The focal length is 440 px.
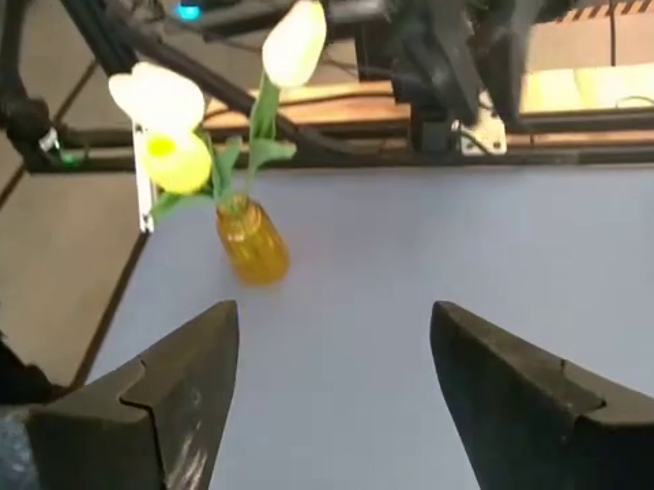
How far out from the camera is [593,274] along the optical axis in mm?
462

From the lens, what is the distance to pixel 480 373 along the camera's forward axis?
0.083 m

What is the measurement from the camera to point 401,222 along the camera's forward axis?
533 mm

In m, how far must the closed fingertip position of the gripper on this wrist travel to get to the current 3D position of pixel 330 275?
0.396

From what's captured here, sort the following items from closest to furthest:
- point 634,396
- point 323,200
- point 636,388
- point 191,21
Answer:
1. point 634,396
2. point 636,388
3. point 323,200
4. point 191,21

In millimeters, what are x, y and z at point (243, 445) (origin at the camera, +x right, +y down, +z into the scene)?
(-80, 191, 409)

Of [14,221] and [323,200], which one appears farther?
[14,221]

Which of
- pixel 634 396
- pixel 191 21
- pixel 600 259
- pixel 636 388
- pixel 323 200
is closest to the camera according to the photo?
pixel 634 396

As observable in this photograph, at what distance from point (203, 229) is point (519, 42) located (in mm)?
423

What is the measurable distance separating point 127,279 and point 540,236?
0.492 metres

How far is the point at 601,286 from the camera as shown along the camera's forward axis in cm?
45.4

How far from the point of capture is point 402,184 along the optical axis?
1.856 ft

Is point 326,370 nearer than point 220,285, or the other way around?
point 326,370

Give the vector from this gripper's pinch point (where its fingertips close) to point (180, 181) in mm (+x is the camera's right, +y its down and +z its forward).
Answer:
(-81, -53, 119)

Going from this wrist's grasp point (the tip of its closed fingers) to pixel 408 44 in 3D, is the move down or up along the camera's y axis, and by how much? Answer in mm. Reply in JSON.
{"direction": "up", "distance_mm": 144}

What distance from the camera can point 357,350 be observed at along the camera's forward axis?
1.476ft

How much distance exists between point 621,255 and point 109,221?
2.076 feet

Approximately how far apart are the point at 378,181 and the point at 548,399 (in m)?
0.522

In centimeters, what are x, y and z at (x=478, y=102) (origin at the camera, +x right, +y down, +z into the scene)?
(9.5, -8.9, 28.1)

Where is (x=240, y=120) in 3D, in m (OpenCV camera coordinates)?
(-0.133, -0.190, 0.664)

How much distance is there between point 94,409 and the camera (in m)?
0.056

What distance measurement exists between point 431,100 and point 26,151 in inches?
24.02

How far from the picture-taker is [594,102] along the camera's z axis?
1.912 feet

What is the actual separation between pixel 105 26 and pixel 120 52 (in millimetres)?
32

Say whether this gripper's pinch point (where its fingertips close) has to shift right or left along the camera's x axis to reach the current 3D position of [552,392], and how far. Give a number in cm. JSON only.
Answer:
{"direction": "right", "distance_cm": 3.0}

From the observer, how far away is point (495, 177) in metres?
0.550

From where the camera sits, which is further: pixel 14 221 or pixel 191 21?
pixel 14 221
